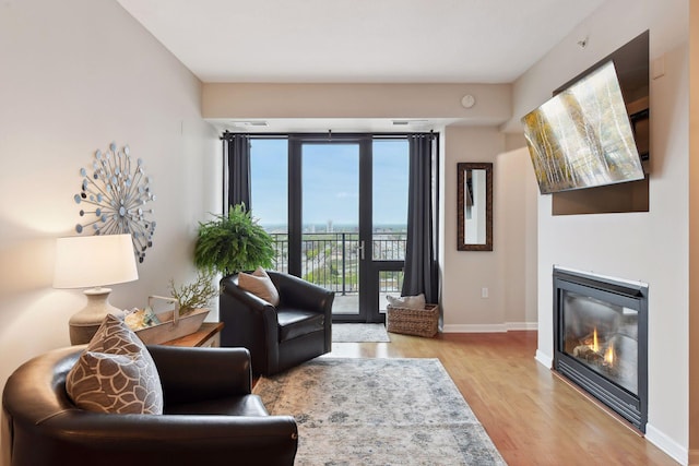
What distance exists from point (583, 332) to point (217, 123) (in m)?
4.02

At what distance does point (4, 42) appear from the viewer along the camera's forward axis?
172cm

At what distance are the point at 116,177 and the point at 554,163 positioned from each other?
315 cm

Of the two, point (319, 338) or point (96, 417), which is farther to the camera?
point (319, 338)

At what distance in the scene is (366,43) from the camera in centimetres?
320

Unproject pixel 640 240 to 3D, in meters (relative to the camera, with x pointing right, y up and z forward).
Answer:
(1.71, -0.05, 2.34)

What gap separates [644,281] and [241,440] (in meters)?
2.36

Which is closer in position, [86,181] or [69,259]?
[69,259]

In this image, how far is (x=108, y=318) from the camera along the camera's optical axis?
158cm

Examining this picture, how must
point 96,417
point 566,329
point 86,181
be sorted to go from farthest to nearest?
point 566,329 → point 86,181 → point 96,417

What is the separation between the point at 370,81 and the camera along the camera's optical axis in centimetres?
408

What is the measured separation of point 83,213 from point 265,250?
1936mm

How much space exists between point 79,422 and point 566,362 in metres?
3.25

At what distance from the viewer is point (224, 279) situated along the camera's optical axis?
11.8 ft

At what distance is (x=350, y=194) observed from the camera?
4.85 metres

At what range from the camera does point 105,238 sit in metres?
2.00

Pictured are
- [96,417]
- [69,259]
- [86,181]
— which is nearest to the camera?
[96,417]

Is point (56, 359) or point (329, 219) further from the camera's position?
point (329, 219)

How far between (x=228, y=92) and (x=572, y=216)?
3436 mm

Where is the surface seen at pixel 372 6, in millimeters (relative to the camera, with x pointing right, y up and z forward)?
(157, 1523, 2664)

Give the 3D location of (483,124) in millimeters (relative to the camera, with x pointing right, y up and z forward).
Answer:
(1495, 1208, 4441)

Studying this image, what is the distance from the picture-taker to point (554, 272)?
334 centimetres

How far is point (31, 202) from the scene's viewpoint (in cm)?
189
